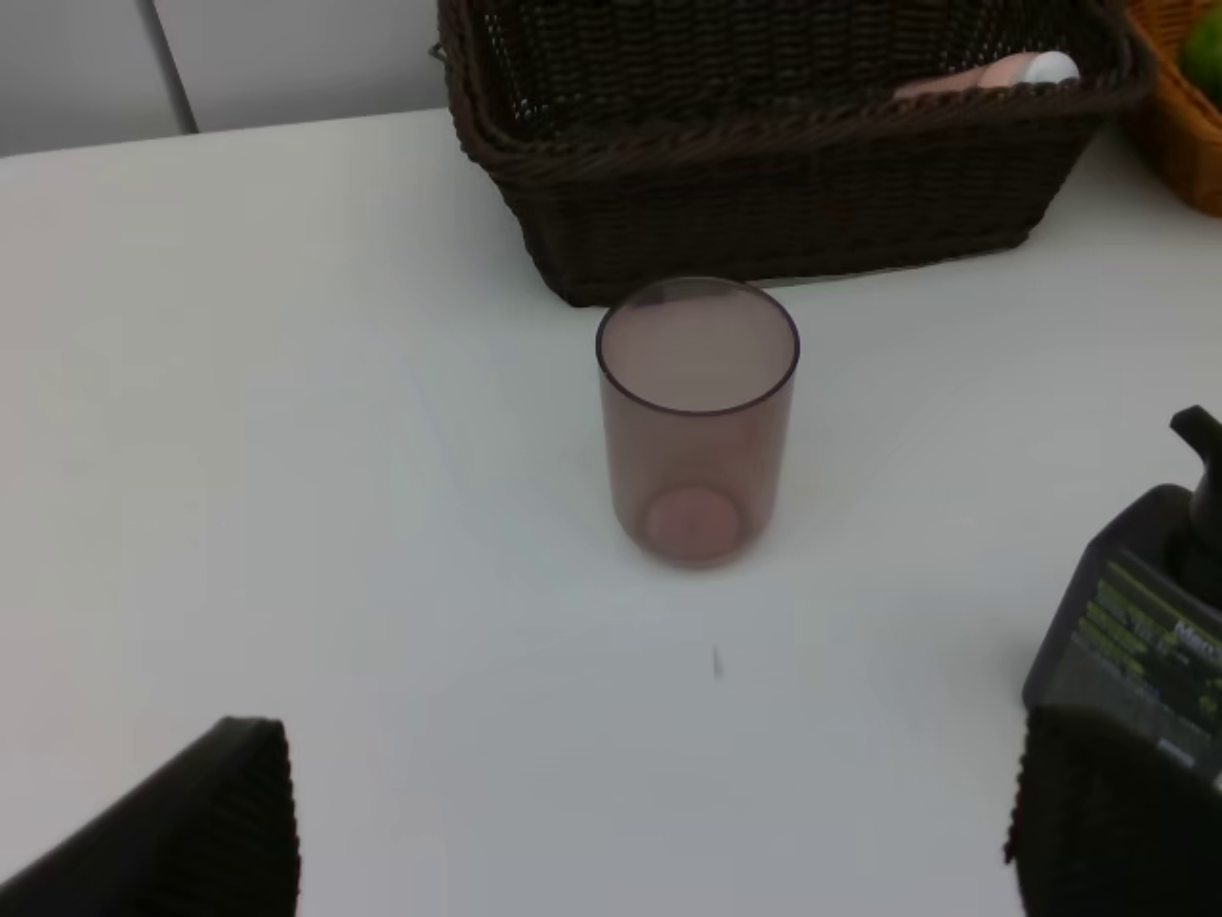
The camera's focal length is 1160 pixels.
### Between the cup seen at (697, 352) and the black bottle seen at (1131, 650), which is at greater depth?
The cup sits farther back.

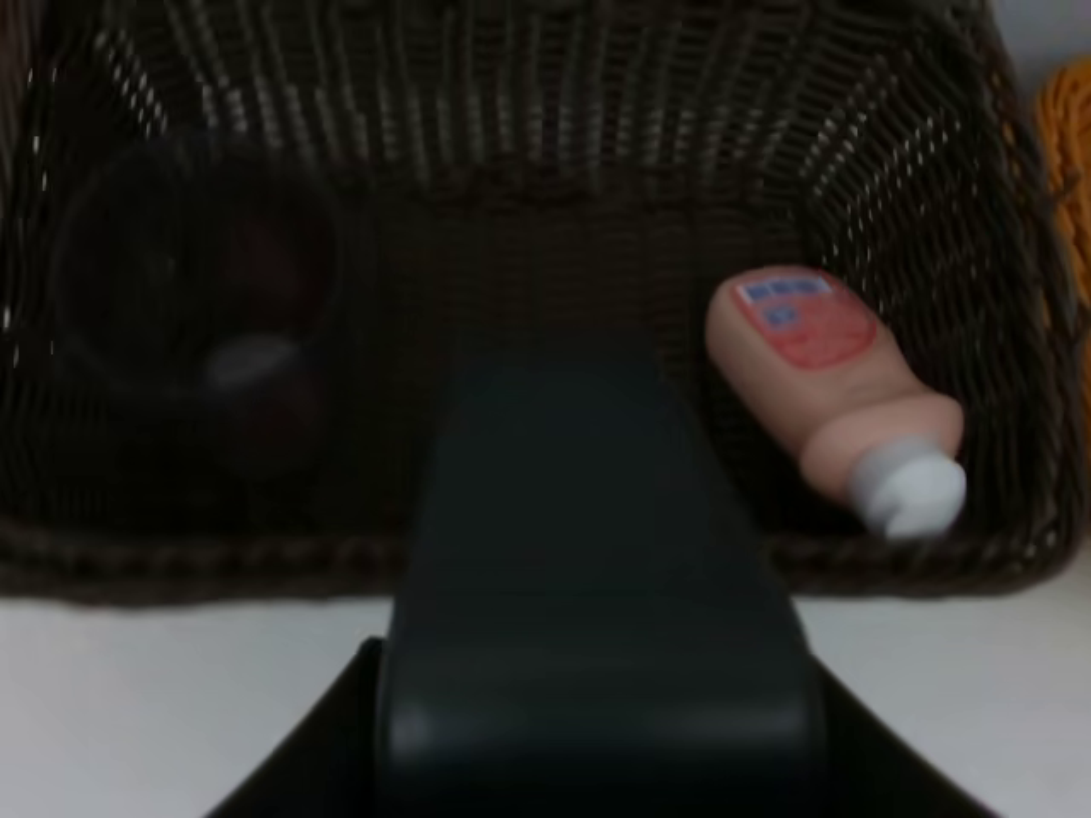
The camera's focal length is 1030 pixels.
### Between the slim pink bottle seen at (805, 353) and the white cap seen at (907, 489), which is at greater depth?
The slim pink bottle sits farther back.

